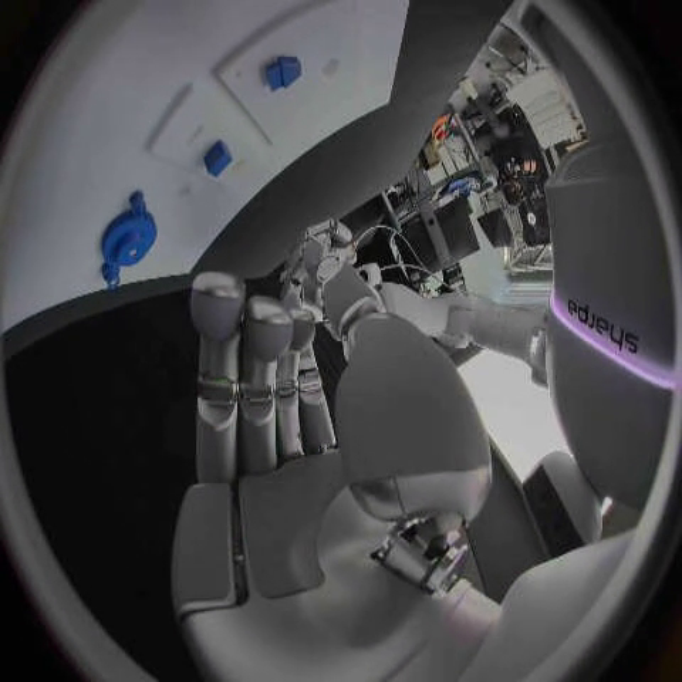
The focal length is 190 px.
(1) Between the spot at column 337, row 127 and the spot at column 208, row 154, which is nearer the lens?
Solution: The spot at column 208, row 154 sits closer.
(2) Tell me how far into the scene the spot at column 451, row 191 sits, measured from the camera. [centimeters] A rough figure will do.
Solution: Estimated at 90 cm.
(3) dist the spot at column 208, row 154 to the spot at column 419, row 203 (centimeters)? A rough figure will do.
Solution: Approximately 116 cm.
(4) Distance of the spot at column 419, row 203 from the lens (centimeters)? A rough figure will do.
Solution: Its depth is about 96 cm.
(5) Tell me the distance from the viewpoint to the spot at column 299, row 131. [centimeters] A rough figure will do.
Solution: Estimated at 17 cm.
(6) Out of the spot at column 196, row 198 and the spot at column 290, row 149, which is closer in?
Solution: The spot at column 196, row 198 is closer to the camera.
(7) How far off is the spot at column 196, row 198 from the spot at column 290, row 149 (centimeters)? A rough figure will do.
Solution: Roughly 12 cm.
